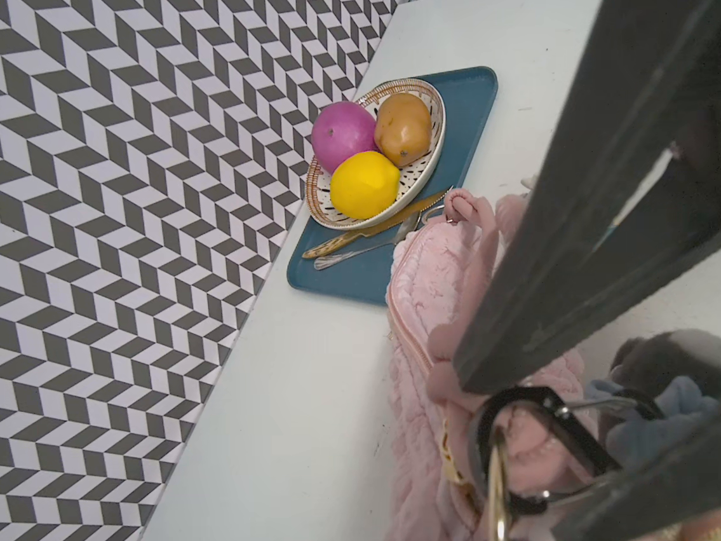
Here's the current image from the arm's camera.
Do you think the spot at column 304, row 145 or the spot at column 190, row 89 is closer to the camera?
spot at column 190, row 89
In terms of depth, which comes first from the camera: the spot at column 350, row 428 or the spot at column 347, row 281?
spot at column 350, row 428
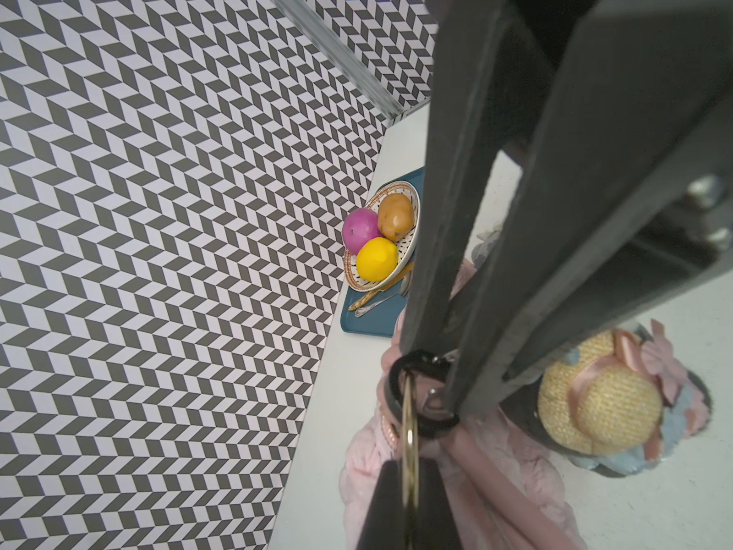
Do you think the spot at column 167, row 137 or the spot at column 435, row 119 is closer to the camera?
spot at column 435, row 119
In terms of depth, which comes first from the camera: the spot at column 424, row 43 or the spot at column 401, row 389?
spot at column 401, row 389
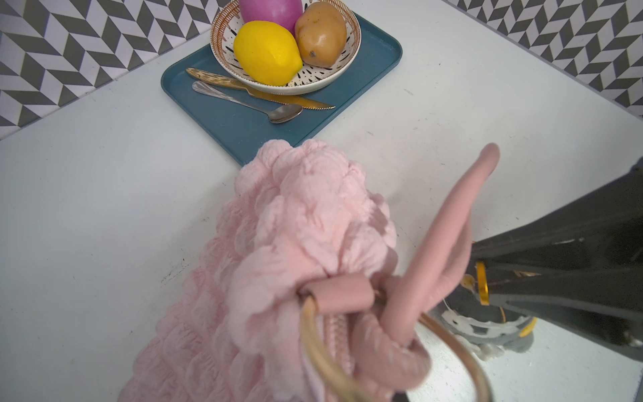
Do you think the spot at column 329, row 267 or the spot at column 87, row 29 is closer to the camera?
spot at column 329, row 267
In terms of depth, which comes first from the camera: the spot at column 89, row 296 or the spot at column 161, row 96?
spot at column 89, row 296
